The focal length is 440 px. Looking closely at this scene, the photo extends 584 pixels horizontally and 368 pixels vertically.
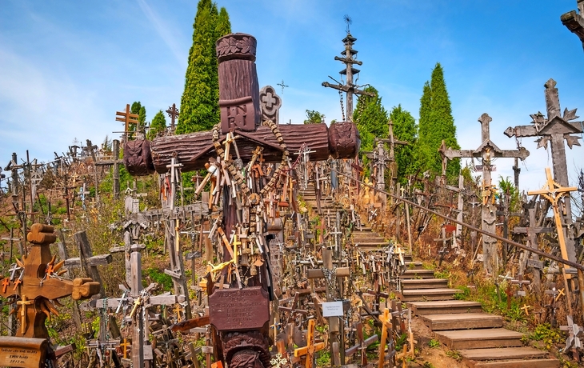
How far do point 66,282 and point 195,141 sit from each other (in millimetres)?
1891

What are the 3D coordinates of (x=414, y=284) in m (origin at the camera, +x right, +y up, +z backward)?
(2.95, -2.41, -10.48)

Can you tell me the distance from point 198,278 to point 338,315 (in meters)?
6.45

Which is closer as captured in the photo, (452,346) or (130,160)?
(130,160)

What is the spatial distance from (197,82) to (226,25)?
3966mm

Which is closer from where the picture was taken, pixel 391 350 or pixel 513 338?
pixel 391 350

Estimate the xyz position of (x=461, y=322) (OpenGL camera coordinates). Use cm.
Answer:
(332, -273, -857)

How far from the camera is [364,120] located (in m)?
22.3

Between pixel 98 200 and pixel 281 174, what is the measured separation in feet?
41.2

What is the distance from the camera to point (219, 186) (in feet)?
11.0

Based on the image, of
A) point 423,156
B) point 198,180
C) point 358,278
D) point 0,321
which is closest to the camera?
point 198,180

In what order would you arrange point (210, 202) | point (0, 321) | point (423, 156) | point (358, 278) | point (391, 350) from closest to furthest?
1. point (210, 202)
2. point (391, 350)
3. point (0, 321)
4. point (358, 278)
5. point (423, 156)

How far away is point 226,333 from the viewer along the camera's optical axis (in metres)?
3.36

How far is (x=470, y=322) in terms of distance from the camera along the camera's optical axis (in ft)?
28.2

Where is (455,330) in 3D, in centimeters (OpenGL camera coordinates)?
(317, -285, -846)

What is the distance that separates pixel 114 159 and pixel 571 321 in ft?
45.7

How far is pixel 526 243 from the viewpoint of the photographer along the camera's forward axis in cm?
982

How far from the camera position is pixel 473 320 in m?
8.62

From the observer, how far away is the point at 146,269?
1222 cm

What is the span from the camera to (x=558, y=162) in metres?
7.72

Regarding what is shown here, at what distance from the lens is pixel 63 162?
2078 cm

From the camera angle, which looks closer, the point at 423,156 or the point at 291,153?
the point at 291,153

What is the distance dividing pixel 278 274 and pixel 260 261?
5.04m
